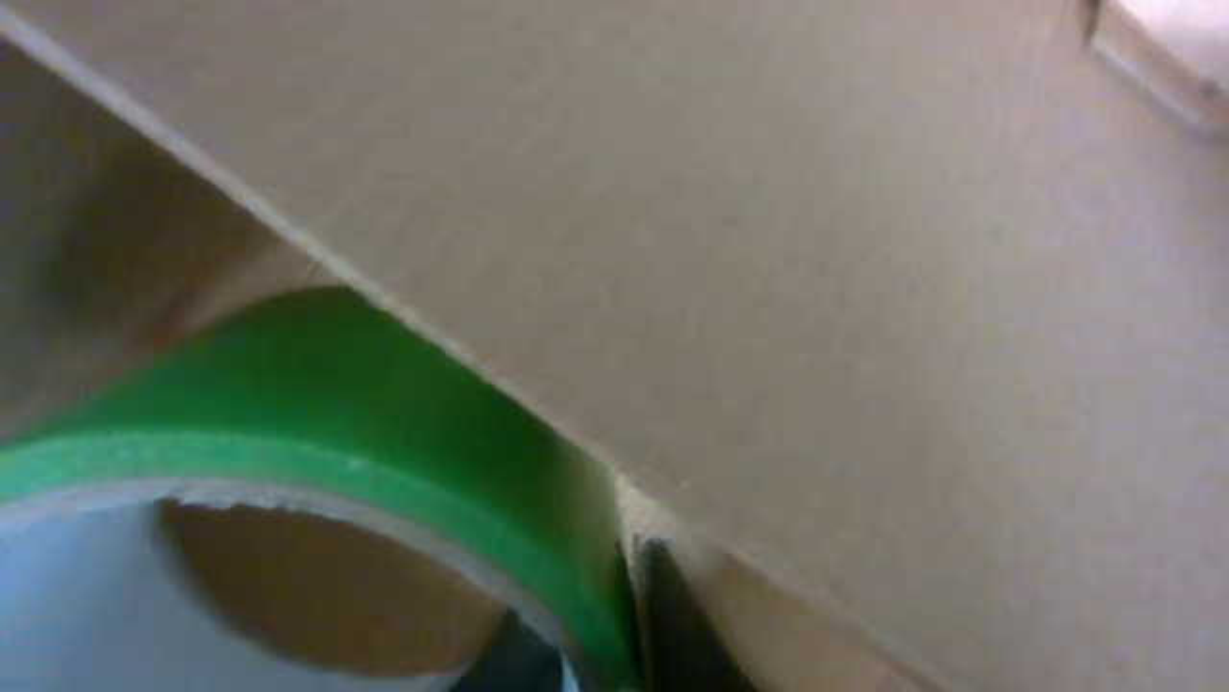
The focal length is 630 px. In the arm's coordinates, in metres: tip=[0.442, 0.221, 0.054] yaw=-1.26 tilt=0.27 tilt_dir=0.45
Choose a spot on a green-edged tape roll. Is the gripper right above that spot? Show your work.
Green-edged tape roll: pixel (463, 479)
Going straight down, the gripper lands at: (607, 572)
Gap right in the picture ≈ -0.014 m
Gap up in the picture ≈ 0.025 m
Picture right, in the arm's axes = (cos(yaw), sin(yaw)) = (cos(-1.26), sin(-1.26)) = (0.306, -0.952)
Picture up, in the arm's axes = (-sin(yaw), cos(yaw)) = (0.952, 0.306)
Move = gap right × picture right + gap up × picture up = -0.014 × (0.306, -0.952) + 0.025 × (0.952, 0.306) = (0.020, 0.021) m
Goal = tip + move = (0.442, 0.221) + (0.020, 0.021) = (0.462, 0.242) m
Length of the move = √(0.020² + 0.021²) = 0.029 m
Lined up (within 0.02 m)? 0.029 ≥ 0.02, so no
